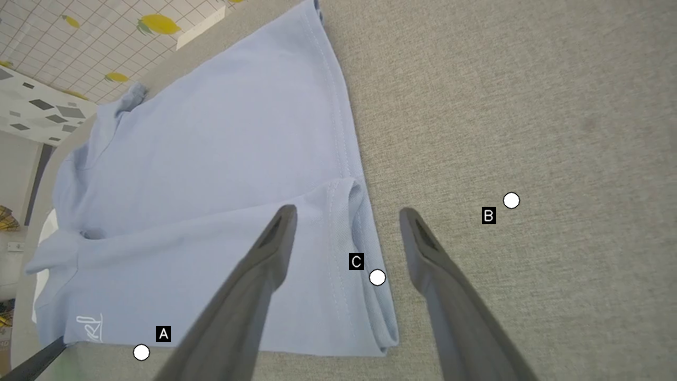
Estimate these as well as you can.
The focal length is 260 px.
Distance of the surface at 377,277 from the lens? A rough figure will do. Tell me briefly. Approximately 16 centimeters.
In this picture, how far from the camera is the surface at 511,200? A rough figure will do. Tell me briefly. I'd say 14 centimeters.
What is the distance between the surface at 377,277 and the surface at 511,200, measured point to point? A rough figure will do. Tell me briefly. Somewhere around 9 centimeters.
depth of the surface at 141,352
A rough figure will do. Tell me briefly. 24 centimeters.
